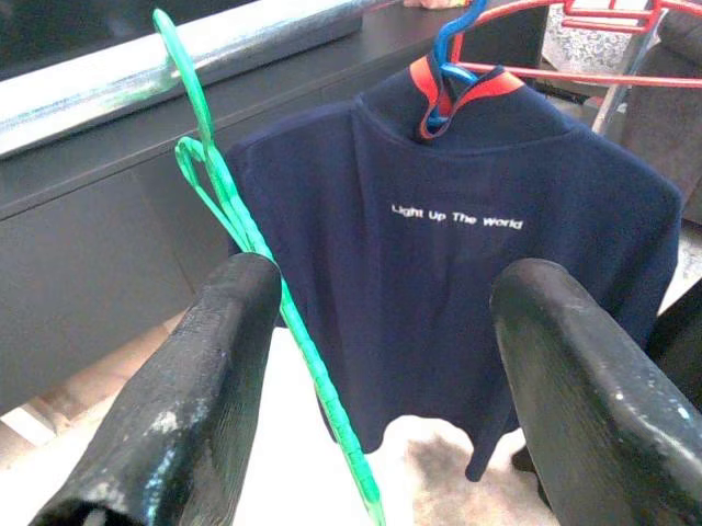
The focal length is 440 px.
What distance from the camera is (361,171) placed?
1.149 feet

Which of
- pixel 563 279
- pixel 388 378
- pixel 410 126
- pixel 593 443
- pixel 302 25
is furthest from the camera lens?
pixel 388 378

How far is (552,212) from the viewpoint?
1.133ft

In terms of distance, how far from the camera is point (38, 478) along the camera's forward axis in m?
0.888

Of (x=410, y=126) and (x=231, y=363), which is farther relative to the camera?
(x=410, y=126)

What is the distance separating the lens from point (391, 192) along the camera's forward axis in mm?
366

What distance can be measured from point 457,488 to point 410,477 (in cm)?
8.6

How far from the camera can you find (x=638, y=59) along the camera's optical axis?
624 millimetres

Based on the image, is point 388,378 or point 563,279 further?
point 388,378

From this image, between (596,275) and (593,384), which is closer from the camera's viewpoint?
(593,384)

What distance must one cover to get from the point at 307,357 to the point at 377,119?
8.56 inches

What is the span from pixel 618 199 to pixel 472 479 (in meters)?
0.626

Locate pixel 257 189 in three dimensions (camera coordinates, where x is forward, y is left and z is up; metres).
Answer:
(0.359, 0.077, 0.063)

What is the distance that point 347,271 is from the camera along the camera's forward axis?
0.436 m

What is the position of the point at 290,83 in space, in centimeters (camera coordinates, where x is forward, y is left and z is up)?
(80.0, 11.3, 33.2)

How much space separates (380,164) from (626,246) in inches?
8.11

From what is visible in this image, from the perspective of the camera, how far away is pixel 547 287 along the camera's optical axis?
8.3cm

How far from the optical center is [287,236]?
40.1 cm

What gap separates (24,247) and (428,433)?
75.1 centimetres

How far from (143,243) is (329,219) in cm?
47.2

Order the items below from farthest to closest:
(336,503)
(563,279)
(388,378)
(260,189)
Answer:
1. (336,503)
2. (388,378)
3. (260,189)
4. (563,279)

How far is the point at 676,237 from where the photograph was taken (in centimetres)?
33.4

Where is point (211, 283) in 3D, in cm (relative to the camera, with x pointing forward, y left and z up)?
(8.3, 2.6, -0.3)
